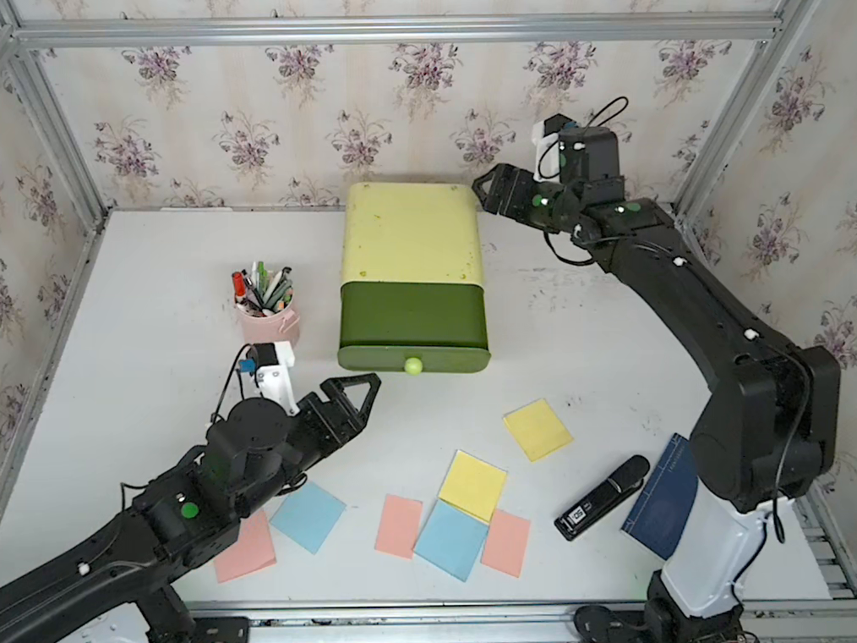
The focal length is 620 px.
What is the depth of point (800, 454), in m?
0.507
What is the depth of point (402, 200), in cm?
92.6
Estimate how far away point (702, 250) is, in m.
1.236
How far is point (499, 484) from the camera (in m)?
0.880
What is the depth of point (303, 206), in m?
1.272
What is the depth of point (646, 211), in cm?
64.9
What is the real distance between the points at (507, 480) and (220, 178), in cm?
76.6
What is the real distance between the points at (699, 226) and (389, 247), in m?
0.744
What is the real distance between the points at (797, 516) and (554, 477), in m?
0.335
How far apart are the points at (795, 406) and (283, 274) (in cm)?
67.2
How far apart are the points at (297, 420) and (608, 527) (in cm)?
48.4
